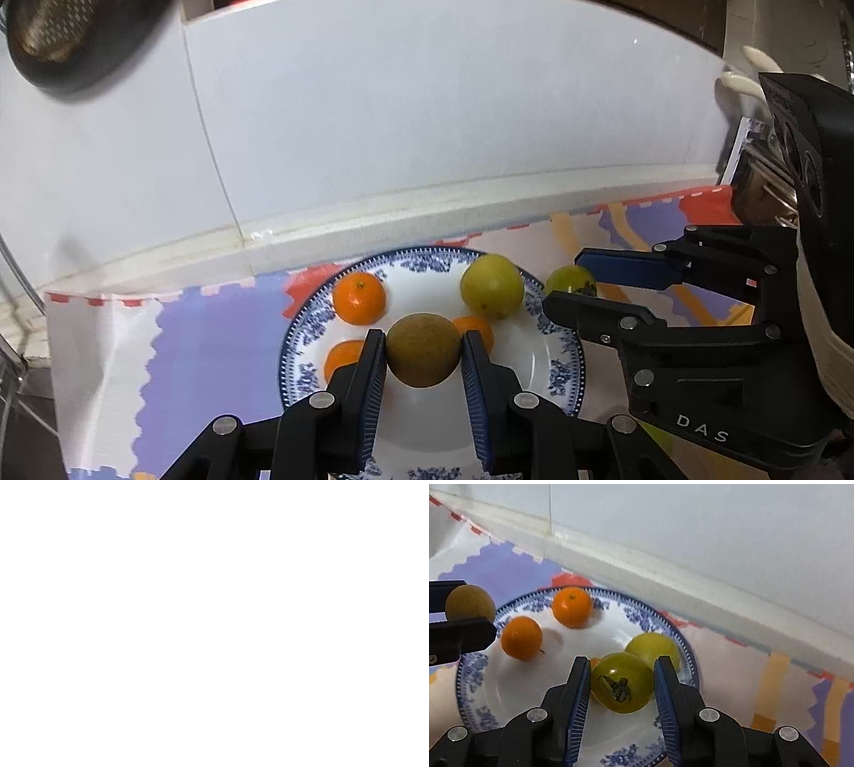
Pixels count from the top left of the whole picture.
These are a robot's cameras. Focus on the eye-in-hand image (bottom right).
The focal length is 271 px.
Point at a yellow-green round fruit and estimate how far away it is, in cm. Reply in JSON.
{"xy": [653, 647], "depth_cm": 21.0}
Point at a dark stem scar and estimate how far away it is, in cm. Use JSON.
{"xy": [619, 690], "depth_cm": 11.0}
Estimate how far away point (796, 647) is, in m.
0.24
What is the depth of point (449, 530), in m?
0.39
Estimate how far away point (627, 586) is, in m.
0.31
